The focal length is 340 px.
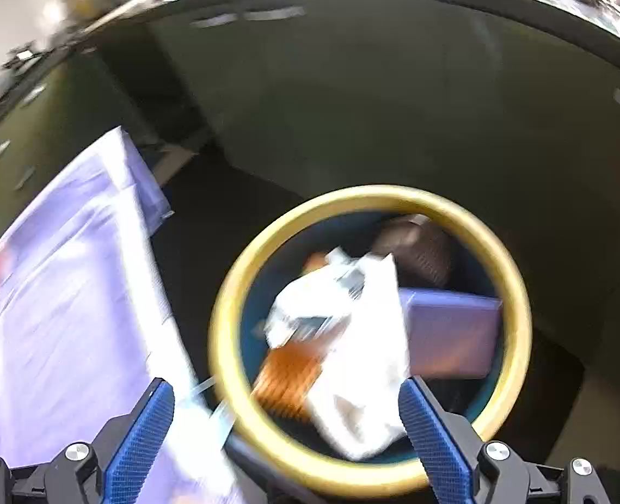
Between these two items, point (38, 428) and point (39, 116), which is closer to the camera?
point (38, 428)

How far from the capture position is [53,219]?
12.86 inches

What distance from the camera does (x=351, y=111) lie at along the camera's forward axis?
1.997ft

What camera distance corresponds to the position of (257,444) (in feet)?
0.677

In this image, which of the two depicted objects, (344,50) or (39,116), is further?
(39,116)

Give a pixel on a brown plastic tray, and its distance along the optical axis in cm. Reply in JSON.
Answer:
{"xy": [422, 252], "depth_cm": 27.6}

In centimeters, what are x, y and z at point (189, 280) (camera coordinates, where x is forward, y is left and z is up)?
(111.4, 41.9, -9.2)

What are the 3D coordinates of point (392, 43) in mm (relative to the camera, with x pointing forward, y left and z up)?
(418, -125, 311)

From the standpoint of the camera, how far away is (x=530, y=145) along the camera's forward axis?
1.277 feet

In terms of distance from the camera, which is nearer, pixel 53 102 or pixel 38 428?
pixel 38 428

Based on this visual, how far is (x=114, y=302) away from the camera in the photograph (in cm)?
24.3

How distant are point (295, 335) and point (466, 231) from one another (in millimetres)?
174

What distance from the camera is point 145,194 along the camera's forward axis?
46.8 cm

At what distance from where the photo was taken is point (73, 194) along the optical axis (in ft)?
1.087

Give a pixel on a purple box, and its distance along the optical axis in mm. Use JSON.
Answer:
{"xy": [449, 333], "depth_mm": 235}

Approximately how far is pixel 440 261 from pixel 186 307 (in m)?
0.959

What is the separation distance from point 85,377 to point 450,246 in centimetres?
33.3

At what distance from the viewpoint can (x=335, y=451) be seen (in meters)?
0.221

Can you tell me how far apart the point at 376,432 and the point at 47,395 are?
0.942 feet
